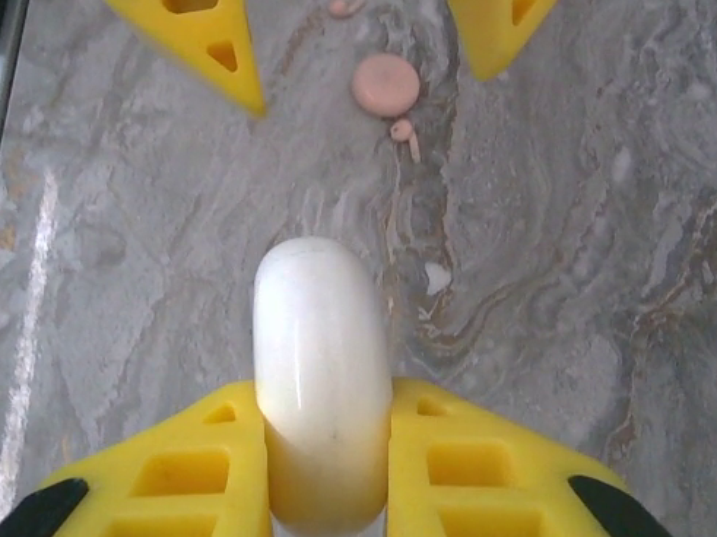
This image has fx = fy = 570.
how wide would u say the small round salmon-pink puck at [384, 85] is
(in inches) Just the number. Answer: 2.0
